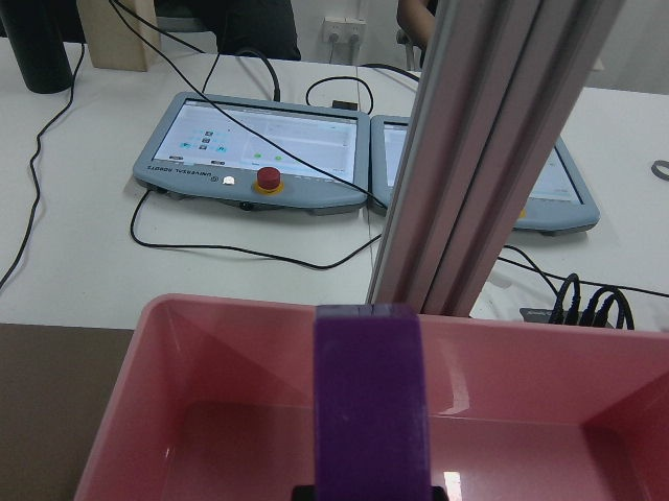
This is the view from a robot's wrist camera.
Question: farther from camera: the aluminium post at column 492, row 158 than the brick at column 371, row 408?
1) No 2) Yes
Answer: 2)

